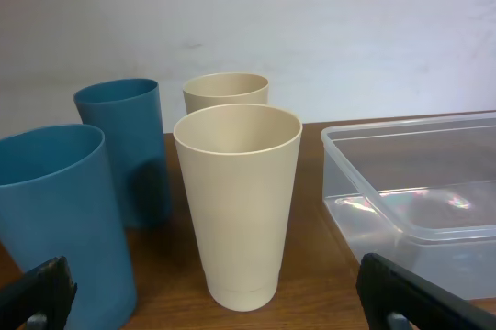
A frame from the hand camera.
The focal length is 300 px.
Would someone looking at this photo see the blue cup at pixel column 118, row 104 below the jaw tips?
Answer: No.
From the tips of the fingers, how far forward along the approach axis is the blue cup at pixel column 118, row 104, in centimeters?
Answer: Approx. 20.8 centimeters.
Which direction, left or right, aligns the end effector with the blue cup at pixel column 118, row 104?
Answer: Should be left.
